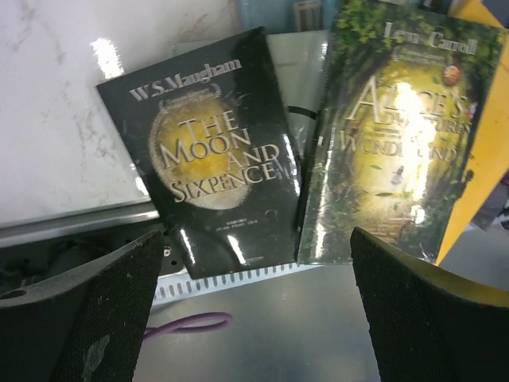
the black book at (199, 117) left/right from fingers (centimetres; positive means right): -4.9
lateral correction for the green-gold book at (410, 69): right
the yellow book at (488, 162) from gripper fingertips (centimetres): 28.6
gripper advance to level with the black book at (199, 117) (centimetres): 13.7
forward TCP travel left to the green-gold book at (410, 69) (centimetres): 15.0
